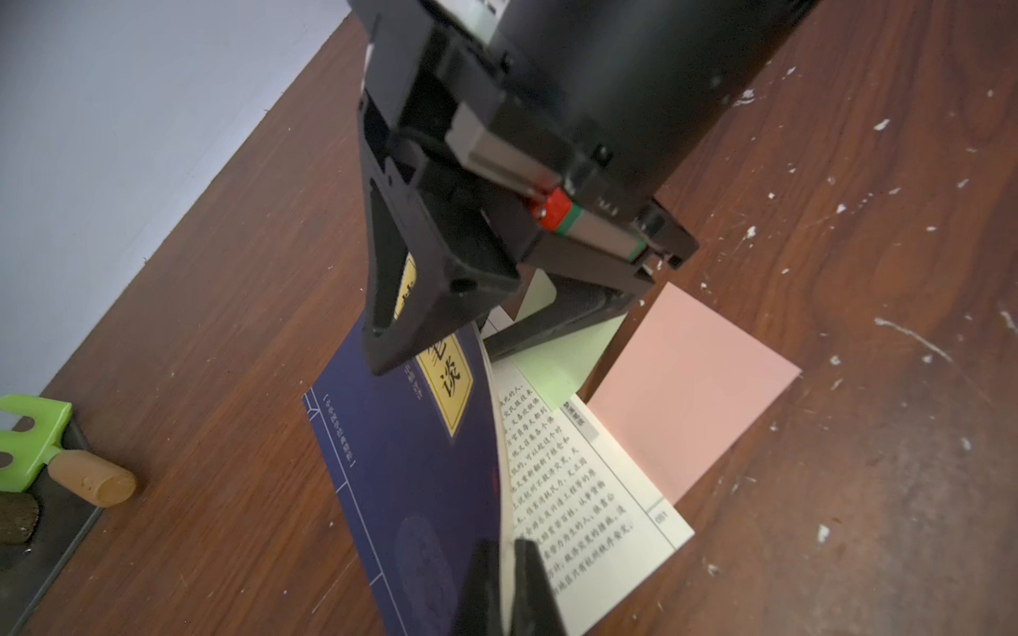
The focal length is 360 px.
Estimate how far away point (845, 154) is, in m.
0.172
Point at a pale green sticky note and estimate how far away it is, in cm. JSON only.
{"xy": [556, 365], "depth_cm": 18.1}
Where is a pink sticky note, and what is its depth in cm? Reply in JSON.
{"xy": [694, 378], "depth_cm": 15.8}
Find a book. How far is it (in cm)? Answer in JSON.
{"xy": [443, 425], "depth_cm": 16.9}
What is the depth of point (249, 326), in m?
0.272
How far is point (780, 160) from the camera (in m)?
0.182
